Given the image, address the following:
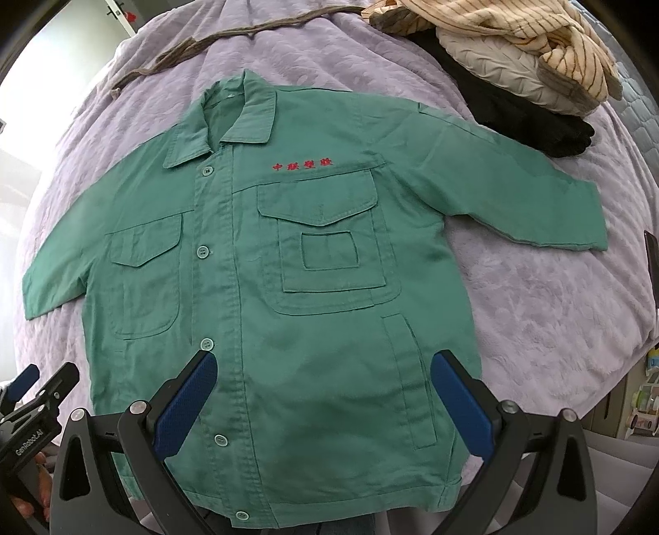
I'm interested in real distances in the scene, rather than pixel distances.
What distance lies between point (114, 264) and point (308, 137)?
0.332m

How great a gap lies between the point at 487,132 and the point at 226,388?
1.609 feet

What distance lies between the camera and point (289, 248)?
0.260m

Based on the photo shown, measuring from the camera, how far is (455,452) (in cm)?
18.4

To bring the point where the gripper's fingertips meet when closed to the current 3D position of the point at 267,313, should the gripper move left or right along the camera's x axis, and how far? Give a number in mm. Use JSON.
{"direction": "left", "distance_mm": 55}

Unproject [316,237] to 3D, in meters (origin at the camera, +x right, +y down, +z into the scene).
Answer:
(-0.006, -0.046, 0.264)

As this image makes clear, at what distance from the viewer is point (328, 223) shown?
10.53 inches

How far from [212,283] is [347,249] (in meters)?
0.152

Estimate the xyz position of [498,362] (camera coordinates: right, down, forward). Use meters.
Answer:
(0.192, 0.089, 0.218)

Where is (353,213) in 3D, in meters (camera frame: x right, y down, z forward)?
(0.034, -0.074, 0.268)

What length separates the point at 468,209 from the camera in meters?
0.251

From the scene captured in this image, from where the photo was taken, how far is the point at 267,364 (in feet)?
0.740

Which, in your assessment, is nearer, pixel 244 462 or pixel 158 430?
pixel 158 430

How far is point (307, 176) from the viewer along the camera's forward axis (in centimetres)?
28.3

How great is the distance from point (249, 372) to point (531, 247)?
0.377 metres

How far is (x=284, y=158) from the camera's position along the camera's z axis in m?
0.290

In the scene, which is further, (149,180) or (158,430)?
(149,180)

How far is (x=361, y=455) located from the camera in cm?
19.6

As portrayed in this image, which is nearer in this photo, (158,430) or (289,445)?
(158,430)

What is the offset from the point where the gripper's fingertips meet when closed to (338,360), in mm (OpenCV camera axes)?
(13, 36, 93)

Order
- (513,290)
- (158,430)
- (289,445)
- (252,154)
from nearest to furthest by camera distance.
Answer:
(158,430)
(289,445)
(513,290)
(252,154)

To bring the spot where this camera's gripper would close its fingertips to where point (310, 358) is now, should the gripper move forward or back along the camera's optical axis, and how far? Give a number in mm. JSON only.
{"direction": "forward", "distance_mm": 97}

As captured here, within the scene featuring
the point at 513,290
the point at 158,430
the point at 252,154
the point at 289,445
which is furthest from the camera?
the point at 252,154

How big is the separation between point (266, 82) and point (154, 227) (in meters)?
0.274

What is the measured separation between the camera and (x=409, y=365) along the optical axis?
0.212m

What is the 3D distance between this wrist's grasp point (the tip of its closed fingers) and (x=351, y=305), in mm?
113

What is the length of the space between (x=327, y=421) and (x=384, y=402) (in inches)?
2.11
